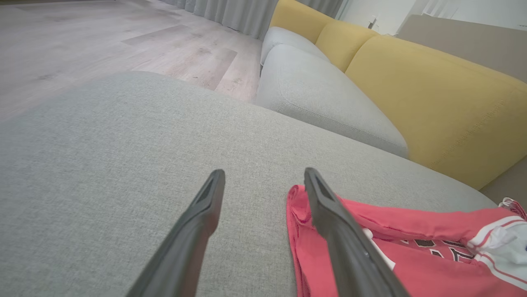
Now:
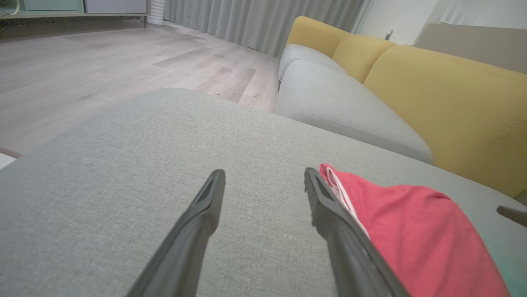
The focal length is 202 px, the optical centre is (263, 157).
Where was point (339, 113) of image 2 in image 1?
[320, 104]
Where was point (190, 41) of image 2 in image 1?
[165, 17]
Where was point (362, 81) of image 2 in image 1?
[344, 70]
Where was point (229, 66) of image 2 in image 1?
[208, 47]
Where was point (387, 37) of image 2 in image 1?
[370, 25]
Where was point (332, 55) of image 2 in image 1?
[315, 41]
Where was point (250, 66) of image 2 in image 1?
[231, 48]
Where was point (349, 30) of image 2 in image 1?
[333, 16]
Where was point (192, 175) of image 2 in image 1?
[151, 181]
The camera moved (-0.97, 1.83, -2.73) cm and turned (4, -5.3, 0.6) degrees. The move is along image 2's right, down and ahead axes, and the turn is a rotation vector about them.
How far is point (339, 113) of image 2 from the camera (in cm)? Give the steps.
In image 1: (320, 104)
Lens distortion: small
Corrected for the turn = (320, 104) rotated by (-4, 5.3, -0.6) degrees = (339, 117)
Parallax in y = 117 - 113 = 4 px, too small to triangulate
Depth by eye ≈ 69.7 cm
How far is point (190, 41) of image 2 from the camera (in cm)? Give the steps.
In image 1: (165, 17)
Lens distortion: small
Corrected for the turn = (165, 17) rotated by (-4, 5.3, -0.6) degrees = (189, 43)
Parallax in y = 43 - 41 = 2 px, too small to triangulate
Depth by eye ≈ 259.1 cm
